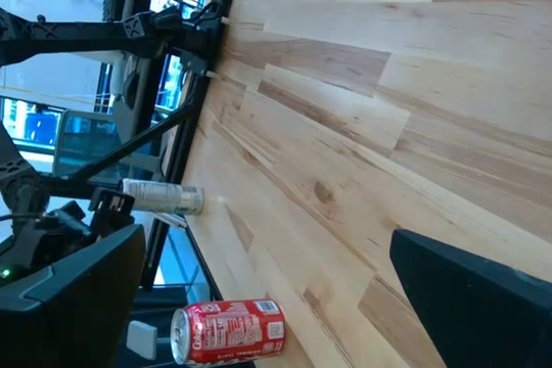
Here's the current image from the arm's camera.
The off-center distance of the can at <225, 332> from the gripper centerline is 3.0 cm left.
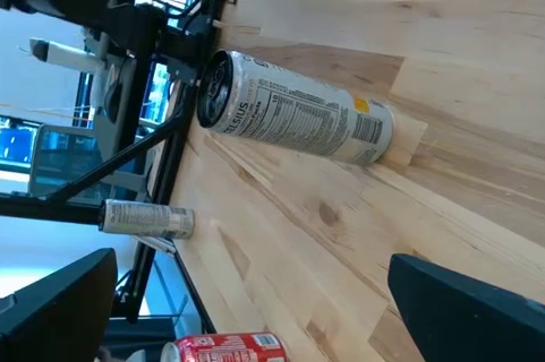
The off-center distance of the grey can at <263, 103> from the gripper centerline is 1.5 cm right.
